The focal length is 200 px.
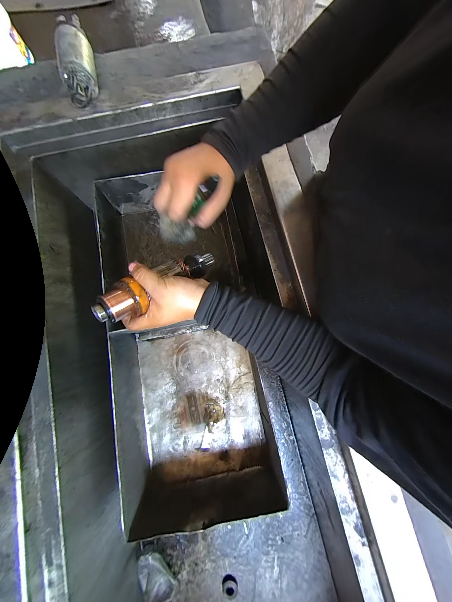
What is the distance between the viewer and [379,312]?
0.136m

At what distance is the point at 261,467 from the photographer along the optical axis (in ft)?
1.435

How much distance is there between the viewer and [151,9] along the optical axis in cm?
56.7

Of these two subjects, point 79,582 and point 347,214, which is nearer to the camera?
point 347,214

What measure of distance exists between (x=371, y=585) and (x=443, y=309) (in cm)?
42.1

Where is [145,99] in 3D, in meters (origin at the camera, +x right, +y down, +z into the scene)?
(-0.146, -0.365, 0.364)

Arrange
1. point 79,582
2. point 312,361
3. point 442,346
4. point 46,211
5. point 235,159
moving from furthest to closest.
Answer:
point 46,211, point 79,582, point 235,159, point 312,361, point 442,346

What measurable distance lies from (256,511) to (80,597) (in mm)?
269

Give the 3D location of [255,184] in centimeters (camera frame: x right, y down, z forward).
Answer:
(5.4, -21.1, 36.2)

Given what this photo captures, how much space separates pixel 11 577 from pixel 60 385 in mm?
216

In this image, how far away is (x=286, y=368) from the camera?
23.2cm

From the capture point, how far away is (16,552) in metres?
0.248

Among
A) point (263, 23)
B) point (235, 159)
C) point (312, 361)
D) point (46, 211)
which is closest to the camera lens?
point (312, 361)

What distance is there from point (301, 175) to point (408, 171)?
0.796ft

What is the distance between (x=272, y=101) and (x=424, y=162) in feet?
0.576

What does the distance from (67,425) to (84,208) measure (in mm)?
486

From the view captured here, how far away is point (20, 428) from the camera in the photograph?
28.4cm

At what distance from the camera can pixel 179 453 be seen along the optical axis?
44.8 cm

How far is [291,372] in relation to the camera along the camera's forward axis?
0.231 m

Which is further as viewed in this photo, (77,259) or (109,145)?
(77,259)

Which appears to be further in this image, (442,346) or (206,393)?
(206,393)

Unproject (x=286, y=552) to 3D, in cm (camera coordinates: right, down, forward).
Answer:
(12.7, 53.1, 42.3)

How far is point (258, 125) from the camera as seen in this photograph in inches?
8.88
